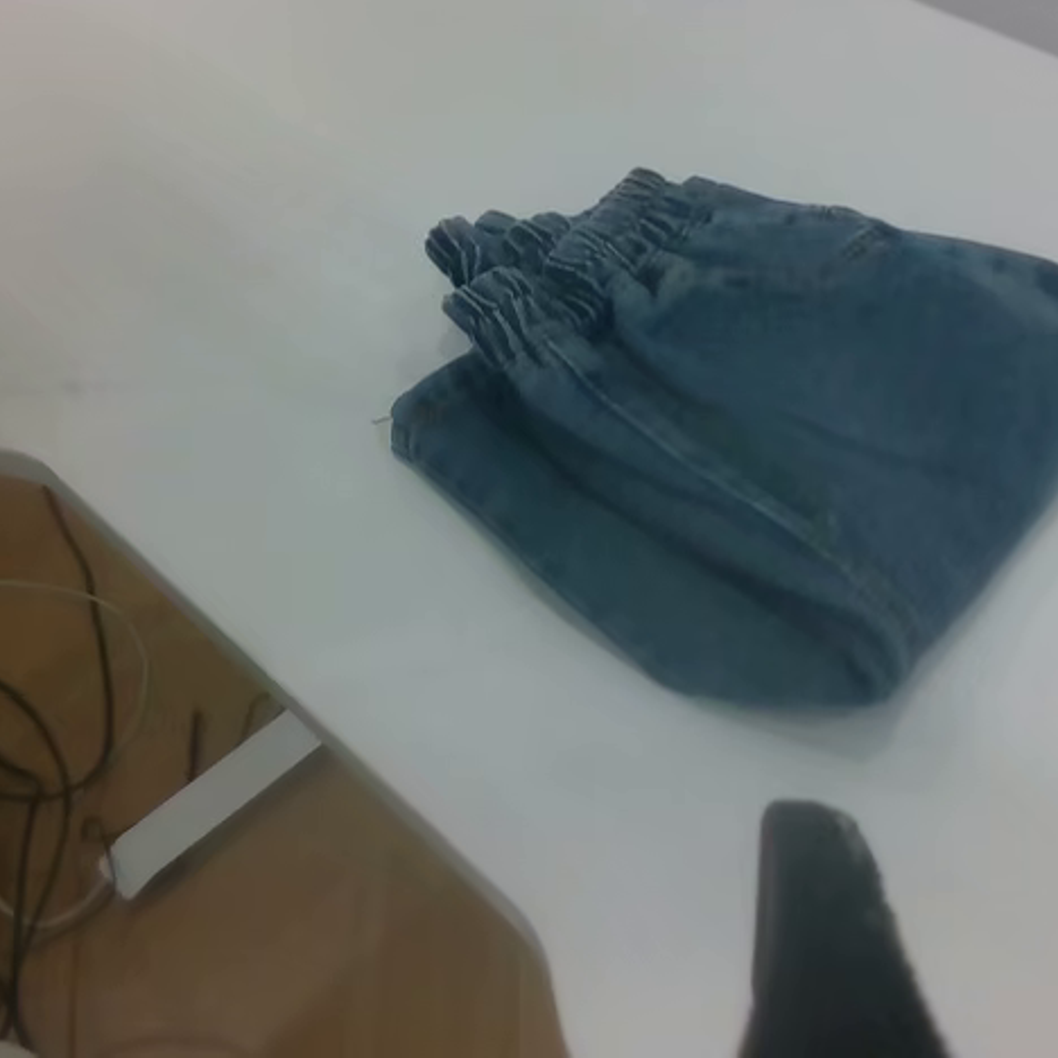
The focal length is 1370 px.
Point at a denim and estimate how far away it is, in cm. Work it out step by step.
Pixel: (760, 426)
Opposite edges: (442, 369), (1032, 518)
Size in pixels = √((1032 - 442)² + (518 - 369)²) = 609 px
Real size ≈ 25.3 cm
Distance from the camera = focal length × real size / size in pixels = 1370 × 25.3 / 609 = 56.9 cm
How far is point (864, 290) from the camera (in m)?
0.628
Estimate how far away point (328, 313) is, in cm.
65.9
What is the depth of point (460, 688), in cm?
51.2
